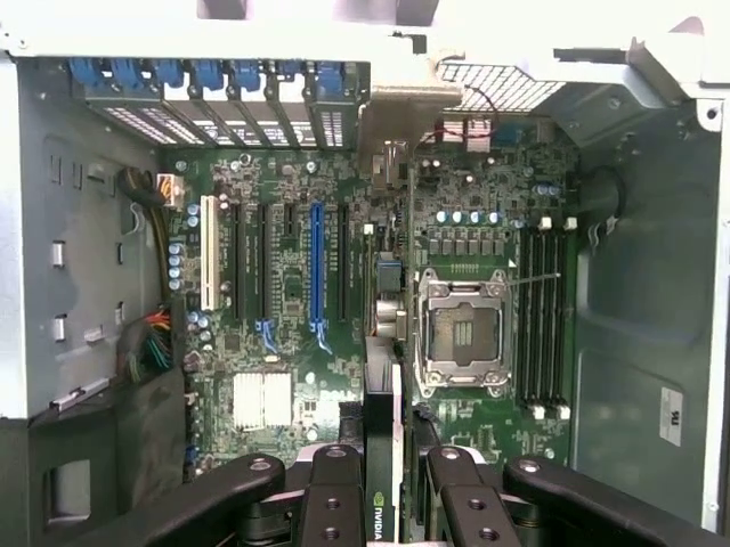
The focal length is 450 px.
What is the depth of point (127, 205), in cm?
30.0
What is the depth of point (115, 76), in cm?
22.6
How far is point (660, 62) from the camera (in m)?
0.207
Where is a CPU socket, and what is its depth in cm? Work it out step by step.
Pixel: (464, 316)
Edge pixels: (463, 386), (465, 281)
Apparent size = sqrt((465 - 463)**2 + (386 - 281)**2) = 105 px
Real size ~ 8.3 cm
Distance = focal length * real size / apparent size = 450 * 8.3 / 105 = 35.6 cm
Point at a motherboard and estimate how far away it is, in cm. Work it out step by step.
Pixel: (300, 261)
Edge pixels: (181, 305), (572, 290)
Apparent size = sqrt((572 - 181)**2 + (305 - 290)**2) = 391 px
Real size ~ 30.9 cm
Distance = focal length * real size / apparent size = 450 * 30.9 / 391 = 35.6 cm
